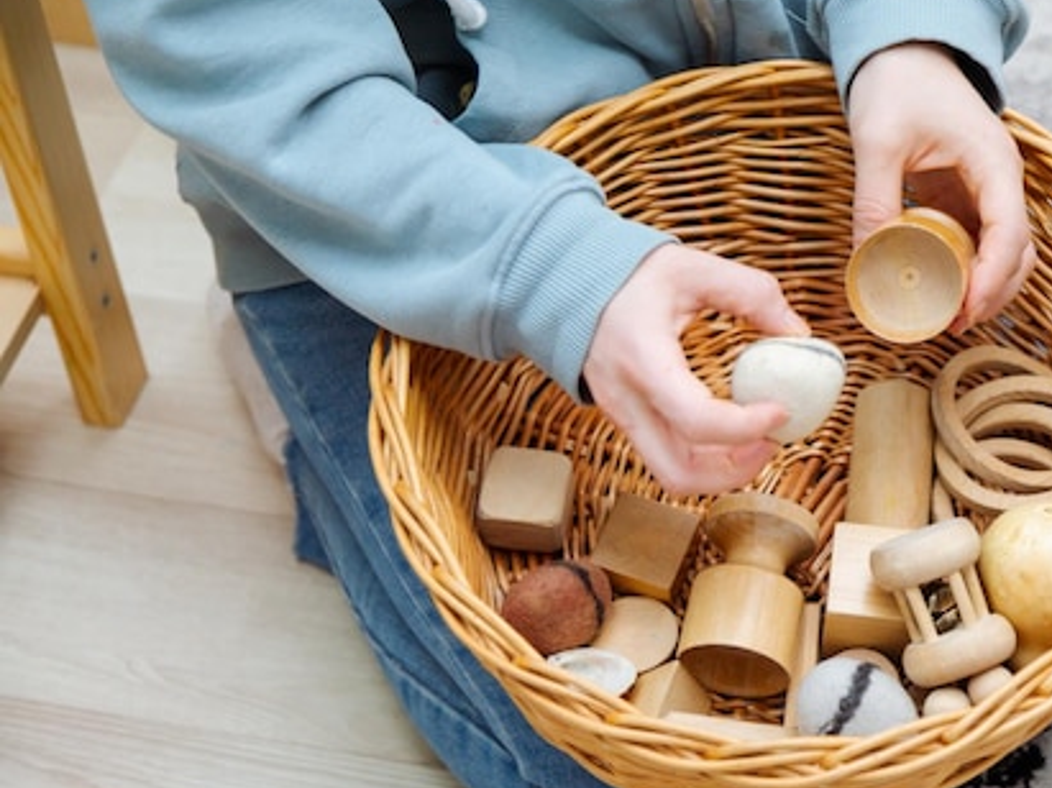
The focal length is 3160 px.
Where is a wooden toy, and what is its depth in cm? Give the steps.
Location: (748, 597)
Opposite edges: (730, 694), (769, 495)
Apparent size = sqrt((769 - 730)^2 + (694 - 495)^2) = 203 px
True size ≈ 8.4 cm
Depth = focal length * true size / apparent size = 3160 * 8.4 / 203 = 130.8 cm
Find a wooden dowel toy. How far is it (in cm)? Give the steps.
Location: (968, 597)
Opposite edges: (917, 530), (966, 676)
Apparent size = sqrt((966 - 917)^2 + (676 - 530)^2) = 154 px
True size ≈ 6.1 cm
Depth = focal length * true size / apparent size = 3160 * 6.1 / 154 = 125.2 cm
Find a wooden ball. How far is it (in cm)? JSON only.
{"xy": [1048, 574], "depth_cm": 123.8}
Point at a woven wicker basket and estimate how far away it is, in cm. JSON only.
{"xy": [794, 231], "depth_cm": 141.7}
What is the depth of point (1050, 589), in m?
1.238
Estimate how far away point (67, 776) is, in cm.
143.4
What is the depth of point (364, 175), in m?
1.242
